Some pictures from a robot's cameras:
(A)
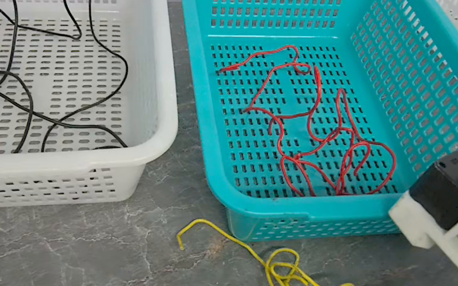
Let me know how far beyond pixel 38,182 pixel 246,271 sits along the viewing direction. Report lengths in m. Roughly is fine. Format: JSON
{"estimate_m": 0.05}
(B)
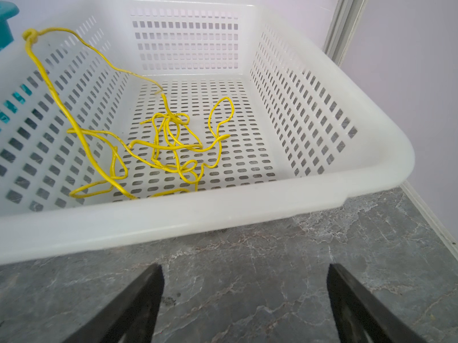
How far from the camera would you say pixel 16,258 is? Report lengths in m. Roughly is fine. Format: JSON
{"estimate_m": 0.07}
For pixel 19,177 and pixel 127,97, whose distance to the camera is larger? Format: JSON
{"estimate": "pixel 127,97"}
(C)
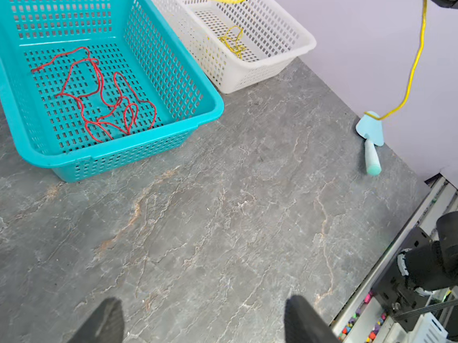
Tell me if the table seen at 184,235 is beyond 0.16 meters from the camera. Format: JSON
{"estimate": true}
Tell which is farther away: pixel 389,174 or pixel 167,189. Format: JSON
{"estimate": "pixel 389,174"}
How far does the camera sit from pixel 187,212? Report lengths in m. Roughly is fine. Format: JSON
{"estimate_m": 0.40}
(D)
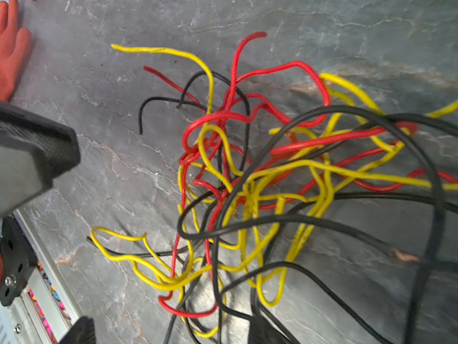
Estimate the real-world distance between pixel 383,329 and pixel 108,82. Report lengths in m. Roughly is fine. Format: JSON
{"estimate_m": 0.29}
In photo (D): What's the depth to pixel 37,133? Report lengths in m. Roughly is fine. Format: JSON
{"estimate_m": 0.10}
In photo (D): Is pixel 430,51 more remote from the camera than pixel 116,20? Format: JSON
{"estimate": false}
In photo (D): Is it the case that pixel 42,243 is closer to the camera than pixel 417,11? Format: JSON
{"estimate": false}
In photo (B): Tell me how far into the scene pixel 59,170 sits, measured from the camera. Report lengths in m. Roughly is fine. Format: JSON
{"estimate_m": 0.16}
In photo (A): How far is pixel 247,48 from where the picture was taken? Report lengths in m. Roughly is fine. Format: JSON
{"estimate_m": 0.53}
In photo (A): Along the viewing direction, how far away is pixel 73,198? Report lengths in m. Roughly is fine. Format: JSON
{"estimate_m": 0.33}
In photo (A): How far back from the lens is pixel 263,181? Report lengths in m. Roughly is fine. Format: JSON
{"estimate_m": 0.40}
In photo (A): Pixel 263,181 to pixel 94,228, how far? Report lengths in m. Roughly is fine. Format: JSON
{"estimate_m": 0.17}
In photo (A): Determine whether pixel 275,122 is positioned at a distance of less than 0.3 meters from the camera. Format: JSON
{"estimate": false}
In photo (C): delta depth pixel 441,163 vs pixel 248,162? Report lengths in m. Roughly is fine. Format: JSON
{"estimate_m": 0.21}
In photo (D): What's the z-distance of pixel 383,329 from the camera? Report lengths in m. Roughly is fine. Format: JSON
{"estimate_m": 0.17}
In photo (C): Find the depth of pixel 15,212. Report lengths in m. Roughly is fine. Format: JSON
{"estimate_m": 0.31}
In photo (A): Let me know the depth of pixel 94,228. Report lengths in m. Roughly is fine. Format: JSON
{"estimate_m": 0.34}
